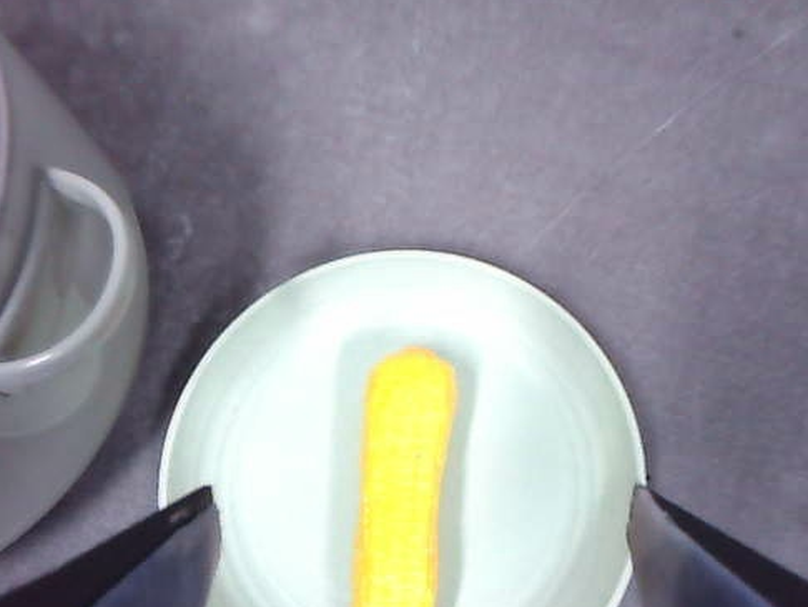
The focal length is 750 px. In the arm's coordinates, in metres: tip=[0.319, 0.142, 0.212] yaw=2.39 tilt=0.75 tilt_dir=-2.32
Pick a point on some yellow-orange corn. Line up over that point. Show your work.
Yellow-orange corn: pixel (404, 514)
Going straight down, the gripper lands at: (418, 586)
Offset right in the picture ≈ -0.005 m
Offset up in the picture ≈ 0.026 m
Picture right, in the arm's axes = (cos(yaw), sin(yaw)) = (cos(2.39), sin(2.39)) = (-0.731, 0.683)
Picture up, in the arm's axes = (-sin(yaw), cos(yaw)) = (-0.683, -0.731)
Move = offset right × picture right + offset up × picture up = -0.005 × (-0.731, 0.683) + 0.026 × (-0.683, -0.731) = (-0.014, -0.022) m
New position = tip + move = (0.319, 0.142) + (-0.014, -0.022) = (0.305, 0.120) m
Distance to move = √((-0.014)² + (-0.022)²) = 0.026 m
Lined up before the move (within 0.02 m)? 0.026 ≥ 0.02, so no
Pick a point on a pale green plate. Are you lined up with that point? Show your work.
Pale green plate: pixel (255, 388)
Going straight down, the gripper lands at: (418, 586)
Offset right in the picture ≈ -0.074 m
Offset up in the picture ≈ 0.086 m
Picture right, in the arm's axes = (cos(yaw), sin(yaw)) = (cos(2.39), sin(2.39)) = (-0.731, 0.683)
Picture up, in the arm's axes = (-sin(yaw), cos(yaw)) = (-0.683, -0.731)
Move = offset right × picture right + offset up × picture up = -0.074 × (-0.731, 0.683) + 0.086 × (-0.683, -0.731) = (-0.005, -0.113) m
New position = tip + move = (0.319, 0.142) + (-0.005, -0.113) = (0.314, 0.029) m
Distance to move = √((-0.005)² + (-0.113)²) = 0.113 m
Lined up (within 0.02 m)? 0.113 ≥ 0.02, so no
